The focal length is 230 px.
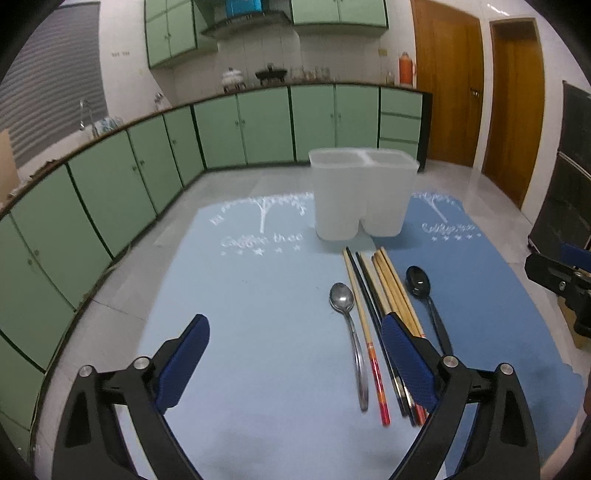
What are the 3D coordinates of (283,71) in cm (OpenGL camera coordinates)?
(-10.6, 162.3, -157.7)

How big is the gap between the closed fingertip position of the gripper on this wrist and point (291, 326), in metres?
0.117

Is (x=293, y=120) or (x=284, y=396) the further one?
(x=293, y=120)

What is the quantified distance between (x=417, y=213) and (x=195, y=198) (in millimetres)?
1702

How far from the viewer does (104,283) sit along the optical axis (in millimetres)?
1011

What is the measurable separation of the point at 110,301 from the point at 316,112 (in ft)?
6.453

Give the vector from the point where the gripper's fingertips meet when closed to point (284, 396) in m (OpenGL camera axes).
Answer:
(-0.009, -0.100, -0.048)

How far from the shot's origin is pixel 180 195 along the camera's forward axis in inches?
69.61

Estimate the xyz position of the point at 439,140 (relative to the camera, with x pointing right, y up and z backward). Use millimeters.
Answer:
(1629, 1240, -1947)

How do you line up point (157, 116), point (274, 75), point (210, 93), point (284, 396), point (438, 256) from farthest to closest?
1. point (210, 93)
2. point (274, 75)
3. point (157, 116)
4. point (438, 256)
5. point (284, 396)

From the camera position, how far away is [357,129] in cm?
164.0

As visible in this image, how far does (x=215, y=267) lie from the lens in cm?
31.4

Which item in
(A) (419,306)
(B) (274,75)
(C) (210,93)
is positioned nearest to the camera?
(A) (419,306)

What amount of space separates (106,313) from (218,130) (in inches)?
69.19

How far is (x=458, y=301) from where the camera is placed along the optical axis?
232 mm

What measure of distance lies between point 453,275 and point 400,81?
1999 millimetres

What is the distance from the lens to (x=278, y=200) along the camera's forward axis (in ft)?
1.447

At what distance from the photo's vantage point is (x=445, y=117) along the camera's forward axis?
5.718ft

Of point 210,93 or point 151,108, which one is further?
point 210,93

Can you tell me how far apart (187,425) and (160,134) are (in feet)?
6.040

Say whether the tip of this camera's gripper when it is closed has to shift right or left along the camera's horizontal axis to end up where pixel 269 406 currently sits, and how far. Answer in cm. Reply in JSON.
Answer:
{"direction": "left", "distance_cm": 2.4}

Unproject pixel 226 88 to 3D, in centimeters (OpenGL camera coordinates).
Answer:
(-65.3, 155.2, -168.8)

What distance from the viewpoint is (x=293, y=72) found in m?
1.485

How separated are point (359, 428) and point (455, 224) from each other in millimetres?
383

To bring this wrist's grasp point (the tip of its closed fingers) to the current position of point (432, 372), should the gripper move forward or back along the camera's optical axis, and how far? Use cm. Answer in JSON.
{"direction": "back", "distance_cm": 6.9}

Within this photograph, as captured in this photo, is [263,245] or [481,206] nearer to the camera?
[263,245]

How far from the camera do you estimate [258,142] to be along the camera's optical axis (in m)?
1.855
